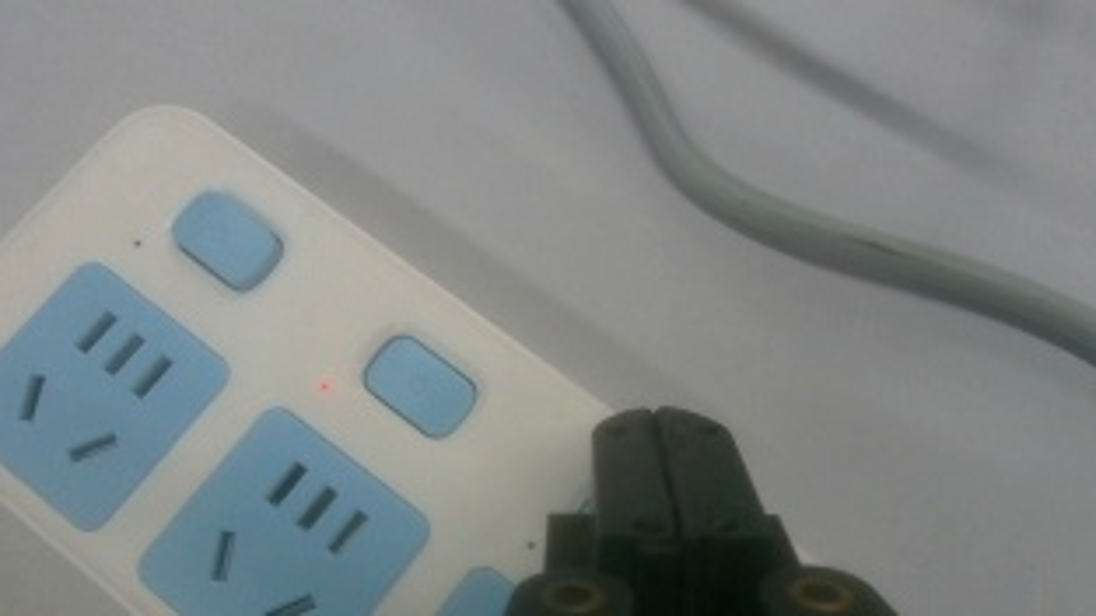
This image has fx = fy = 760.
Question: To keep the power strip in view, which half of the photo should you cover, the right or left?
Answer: right

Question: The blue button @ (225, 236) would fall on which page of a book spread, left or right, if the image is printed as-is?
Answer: left

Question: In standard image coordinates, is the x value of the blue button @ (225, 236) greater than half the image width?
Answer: no

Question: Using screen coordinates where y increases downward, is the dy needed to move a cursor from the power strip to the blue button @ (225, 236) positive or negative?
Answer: negative

